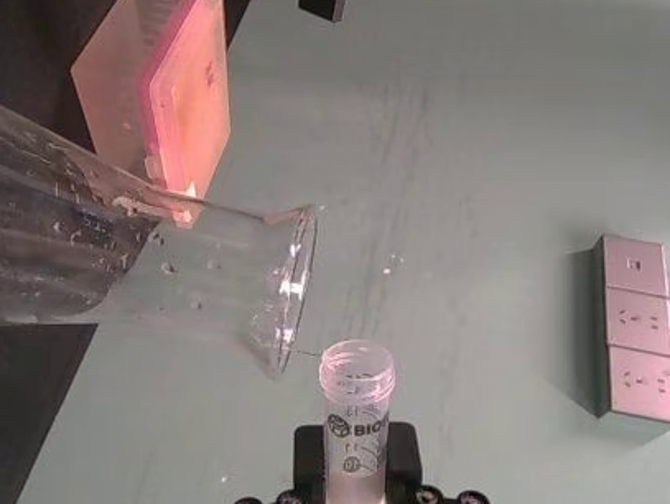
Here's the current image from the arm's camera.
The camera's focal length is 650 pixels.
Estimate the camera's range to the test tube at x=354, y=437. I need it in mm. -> 148 millimeters or so.
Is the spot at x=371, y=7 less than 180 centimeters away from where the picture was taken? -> Yes
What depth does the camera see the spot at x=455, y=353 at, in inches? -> Around 32.3 inches.
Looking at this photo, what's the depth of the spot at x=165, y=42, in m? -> 0.327 meters or so.
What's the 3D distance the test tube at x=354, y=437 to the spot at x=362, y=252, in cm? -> 73.4 centimeters or so.
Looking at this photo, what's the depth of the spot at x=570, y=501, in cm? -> 74.0 centimeters.
